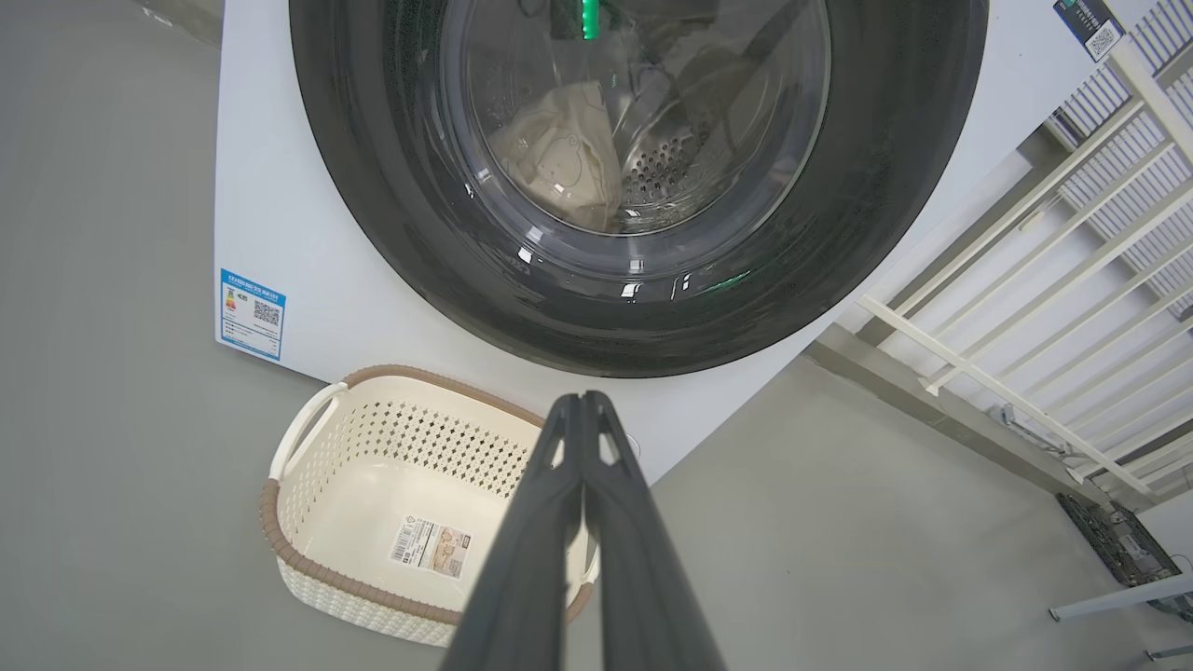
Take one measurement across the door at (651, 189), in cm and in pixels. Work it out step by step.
Real size: about 44.4 cm
Edge pixels: (337, 189), (933, 189)
Size in the image = 933 - 337 = 596 px
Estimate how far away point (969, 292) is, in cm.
142.8
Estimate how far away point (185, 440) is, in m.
0.427
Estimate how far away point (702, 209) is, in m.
0.416
